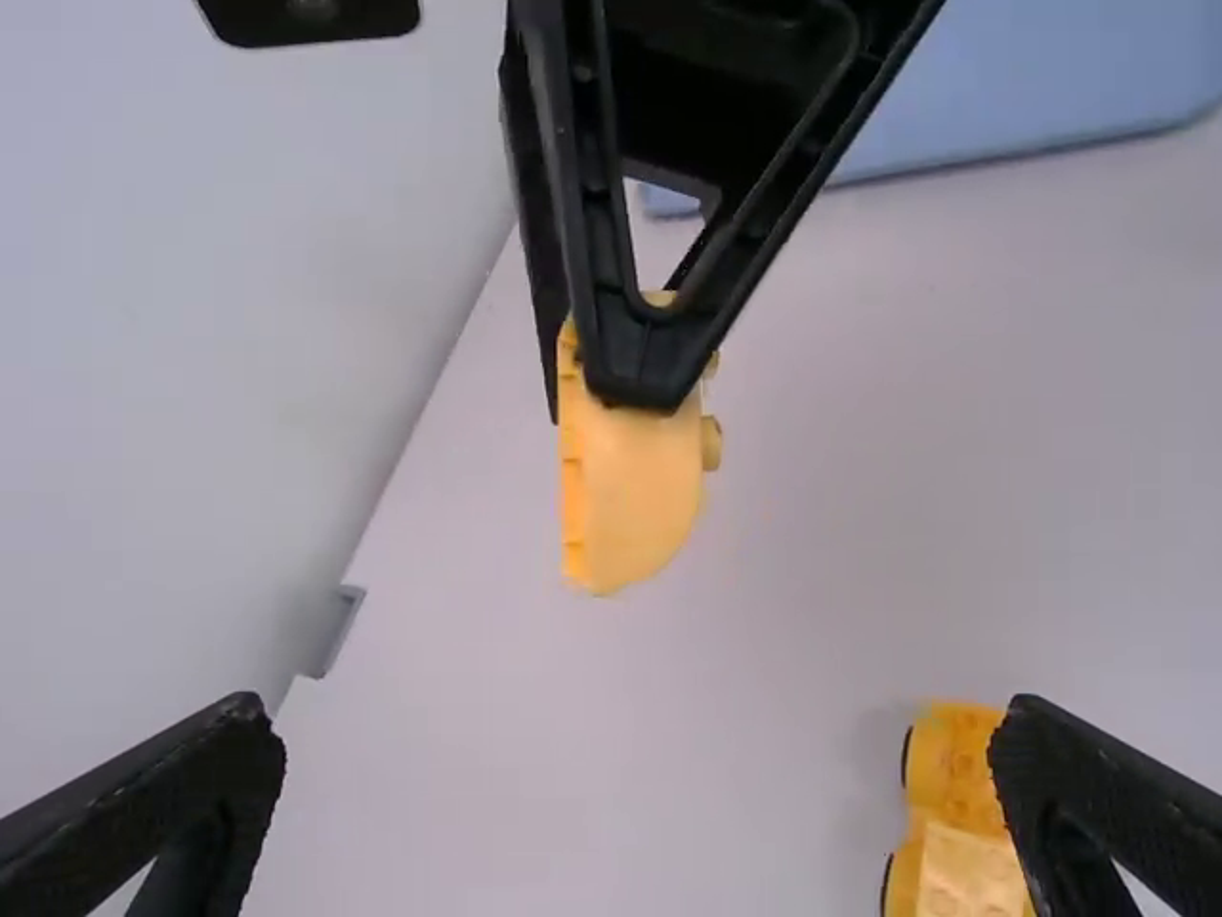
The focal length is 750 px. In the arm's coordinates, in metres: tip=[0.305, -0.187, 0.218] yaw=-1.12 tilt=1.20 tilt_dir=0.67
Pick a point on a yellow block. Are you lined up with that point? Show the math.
Yellow block: pixel (634, 478)
Going straight down, the gripper lands: below the picture
Gap right in the picture ≈ 0.005 m
Gap up in the picture ≈ 0.035 m
Picture right, in the arm's axes = (cos(yaw), sin(yaw)) = (cos(-1.12), sin(-1.12)) = (0.436, -0.900)
Picture up, in the arm's axes = (-sin(yaw), cos(yaw)) = (0.900, 0.436)
Move = gap right * picture right + gap up * picture up = 0.005 * (0.436, -0.900) + 0.035 * (0.900, 0.436) = (0.034, 0.011) m
Target = tip + move = (0.305, -0.187) + (0.034, 0.011) = (0.339, -0.176) m
Length of the move = sqrt(0.034^2 + 0.011^2) = 0.036 m
Lined up (within 0.02 m)? 0.036 >= 0.02, so no
